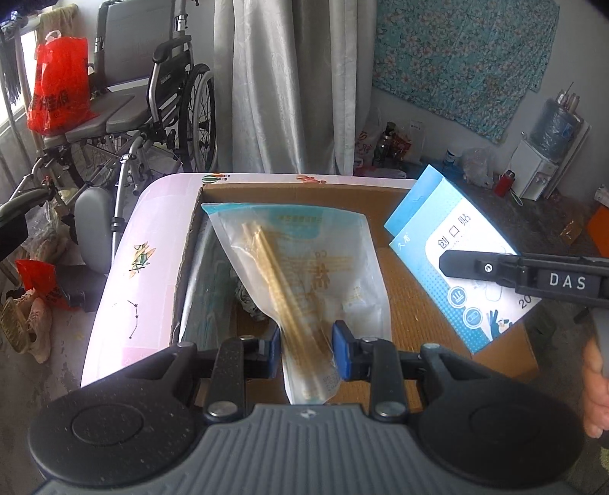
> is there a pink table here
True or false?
True.
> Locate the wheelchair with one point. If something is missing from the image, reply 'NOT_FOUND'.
<167, 99>
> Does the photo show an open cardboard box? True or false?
True.
